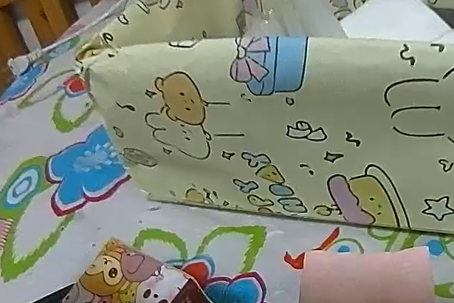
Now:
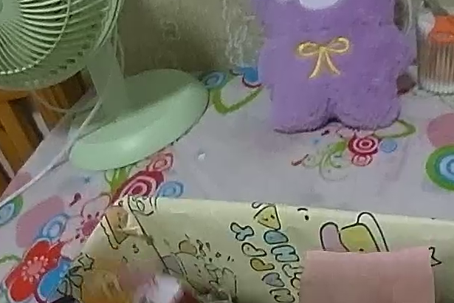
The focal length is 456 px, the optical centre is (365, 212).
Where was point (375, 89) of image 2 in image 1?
out of view
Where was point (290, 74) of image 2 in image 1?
out of view
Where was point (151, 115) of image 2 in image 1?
out of view
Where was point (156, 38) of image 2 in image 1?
out of view
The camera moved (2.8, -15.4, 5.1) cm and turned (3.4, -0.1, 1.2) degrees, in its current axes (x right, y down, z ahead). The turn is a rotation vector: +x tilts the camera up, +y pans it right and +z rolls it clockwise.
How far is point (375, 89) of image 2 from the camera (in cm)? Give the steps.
Match in image 1: out of view, so can't triangulate
Depth ≈ 38.2 cm
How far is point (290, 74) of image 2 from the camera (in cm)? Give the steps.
Match in image 1: out of view, so can't triangulate
Depth ≈ 37.3 cm
